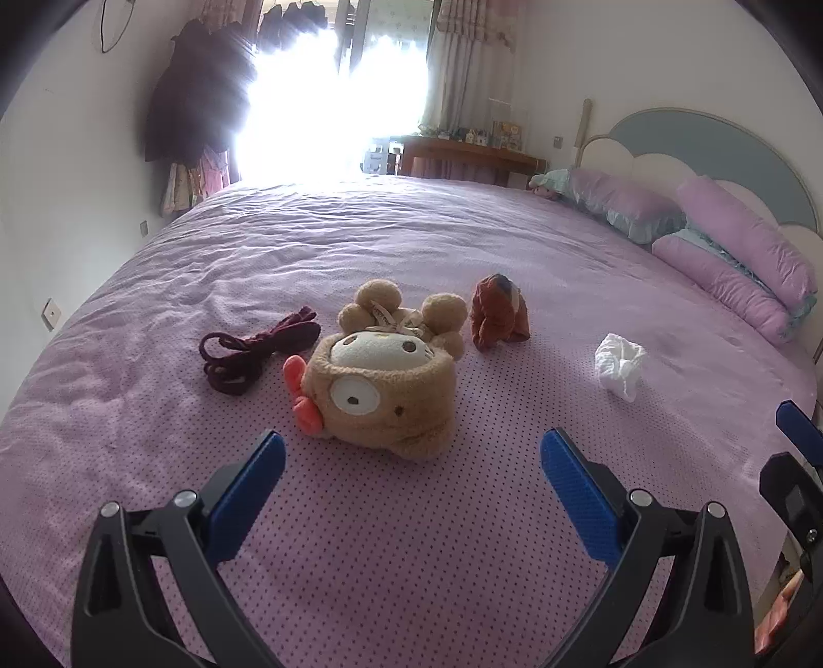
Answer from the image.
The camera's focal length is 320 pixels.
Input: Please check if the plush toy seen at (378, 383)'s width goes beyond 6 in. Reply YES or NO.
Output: NO
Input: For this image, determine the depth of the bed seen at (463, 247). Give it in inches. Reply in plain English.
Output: 20 in.
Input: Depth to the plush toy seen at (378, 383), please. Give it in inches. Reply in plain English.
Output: The plush toy seen at (378, 383) sits about 6 in away.
